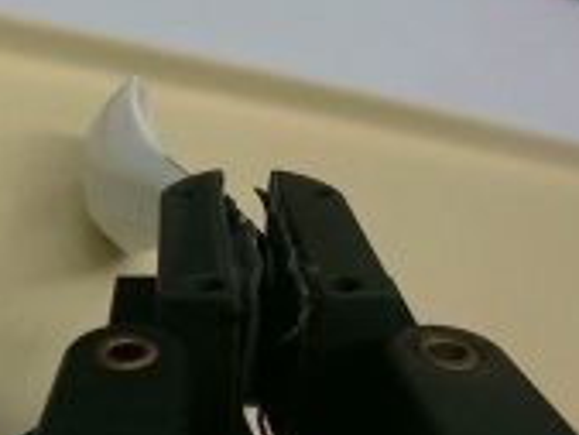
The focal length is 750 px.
From the viewpoint of this photo, the surface at x=186, y=344 is 7.8 centimeters away.
The camera sees the surface at x=426, y=388 at a depth of 7.1 centimeters.
A straight line from the surface at x=15, y=371 to the surface at x=330, y=94 would be 17.1 centimeters long.
Of the surface at x=361, y=155 and the surface at x=15, y=371, the one sitting further away is the surface at x=361, y=155.
